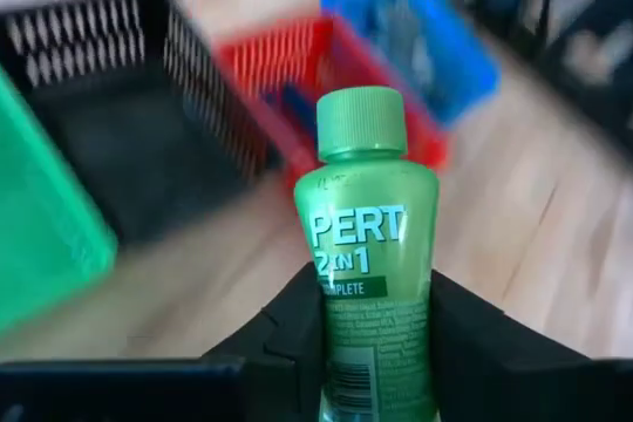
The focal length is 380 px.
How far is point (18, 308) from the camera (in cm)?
18.0
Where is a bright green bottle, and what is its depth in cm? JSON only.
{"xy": [365, 198], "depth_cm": 8.1}
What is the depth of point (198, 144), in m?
0.289
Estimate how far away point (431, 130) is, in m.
0.293
